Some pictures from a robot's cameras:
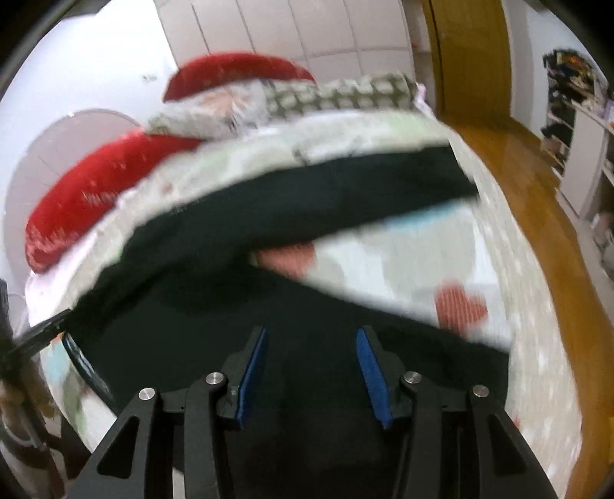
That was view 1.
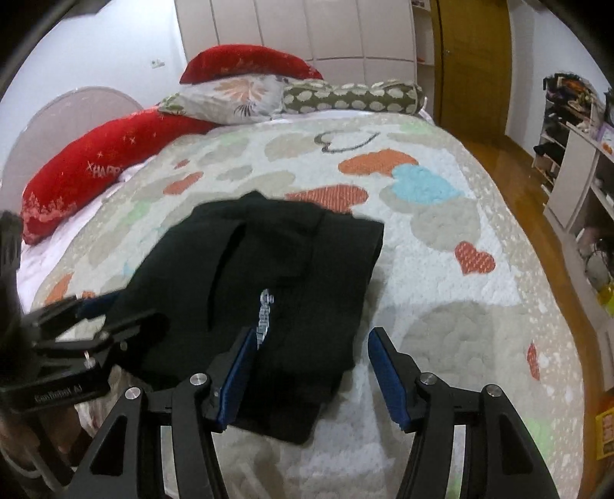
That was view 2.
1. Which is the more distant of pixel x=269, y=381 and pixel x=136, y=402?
pixel x=269, y=381
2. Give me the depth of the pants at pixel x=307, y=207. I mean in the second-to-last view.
roughly 23.9 cm
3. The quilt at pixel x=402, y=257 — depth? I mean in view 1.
roughly 19.6 cm
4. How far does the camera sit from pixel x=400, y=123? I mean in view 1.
roughly 38.6 cm
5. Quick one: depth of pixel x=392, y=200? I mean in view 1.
roughly 22.6 cm
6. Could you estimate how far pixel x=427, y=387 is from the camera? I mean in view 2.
roughly 6.7 cm
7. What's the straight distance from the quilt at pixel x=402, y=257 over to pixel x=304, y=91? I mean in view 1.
roughly 58.1 cm
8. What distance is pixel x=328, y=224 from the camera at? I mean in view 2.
roughly 14.9 cm
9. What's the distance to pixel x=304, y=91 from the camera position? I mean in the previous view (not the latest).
roughly 50.7 cm
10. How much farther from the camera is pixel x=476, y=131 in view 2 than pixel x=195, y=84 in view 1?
130.1 cm
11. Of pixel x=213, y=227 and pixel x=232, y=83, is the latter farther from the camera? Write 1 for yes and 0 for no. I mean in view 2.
1
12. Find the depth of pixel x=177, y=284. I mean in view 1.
roughly 22.1 cm
